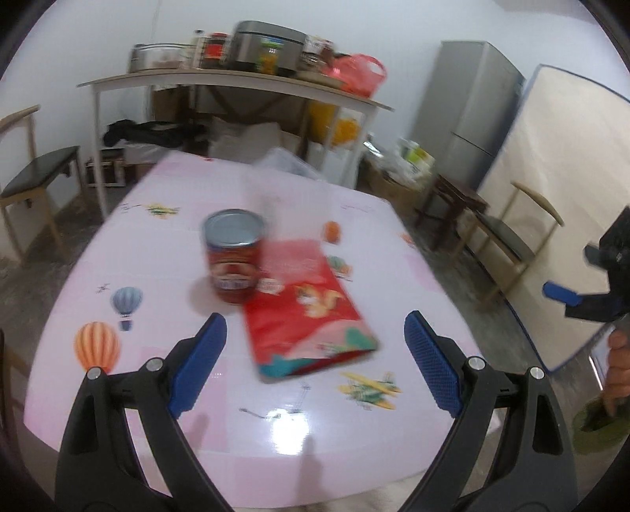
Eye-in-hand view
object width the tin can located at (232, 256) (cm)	5.5
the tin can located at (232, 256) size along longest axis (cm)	10.6
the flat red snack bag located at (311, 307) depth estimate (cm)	29.3
